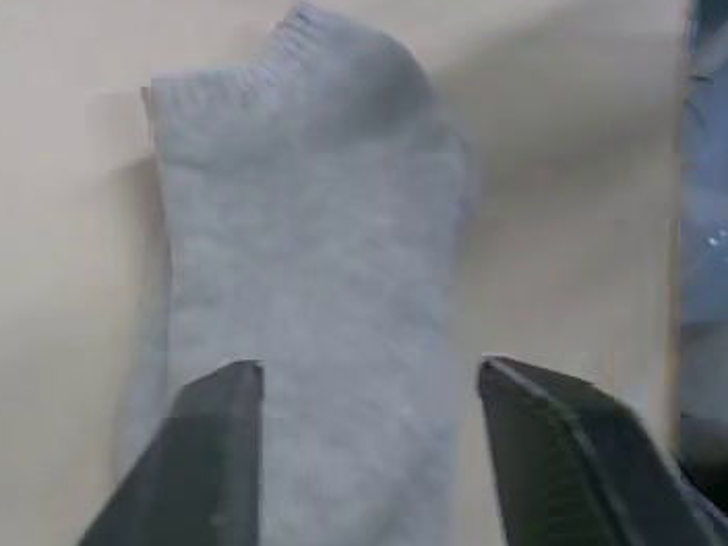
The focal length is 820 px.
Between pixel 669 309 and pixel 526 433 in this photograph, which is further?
pixel 669 309

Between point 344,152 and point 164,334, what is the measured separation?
7.2cm

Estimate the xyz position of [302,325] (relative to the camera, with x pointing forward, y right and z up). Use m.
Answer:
(0.186, -0.014, -0.012)

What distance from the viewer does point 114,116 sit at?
0.20 meters

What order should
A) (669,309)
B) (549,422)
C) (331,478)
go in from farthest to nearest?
1. (669,309)
2. (331,478)
3. (549,422)

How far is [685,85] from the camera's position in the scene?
31.2 cm

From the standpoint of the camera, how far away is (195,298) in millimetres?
178

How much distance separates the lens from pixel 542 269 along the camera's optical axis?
0.768 ft

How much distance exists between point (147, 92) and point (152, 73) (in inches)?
0.60

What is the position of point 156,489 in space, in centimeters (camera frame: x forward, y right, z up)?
(6.7, -1.8, -1.9)

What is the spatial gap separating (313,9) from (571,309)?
0.360 ft

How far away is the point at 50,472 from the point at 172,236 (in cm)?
6.0

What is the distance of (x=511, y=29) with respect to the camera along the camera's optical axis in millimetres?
285

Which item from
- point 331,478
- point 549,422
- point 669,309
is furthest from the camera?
point 669,309

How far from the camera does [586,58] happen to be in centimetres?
29.5

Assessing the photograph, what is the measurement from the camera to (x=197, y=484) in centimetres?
6.8

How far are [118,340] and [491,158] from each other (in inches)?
5.05

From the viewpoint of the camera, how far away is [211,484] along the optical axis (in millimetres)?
69

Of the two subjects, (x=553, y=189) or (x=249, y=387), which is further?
(x=553, y=189)

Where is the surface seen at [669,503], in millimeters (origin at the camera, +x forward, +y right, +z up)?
(68, 25, -19)

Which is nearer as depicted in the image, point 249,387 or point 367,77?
point 249,387

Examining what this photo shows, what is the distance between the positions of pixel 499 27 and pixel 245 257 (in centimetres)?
14.2

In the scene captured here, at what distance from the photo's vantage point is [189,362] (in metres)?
0.17
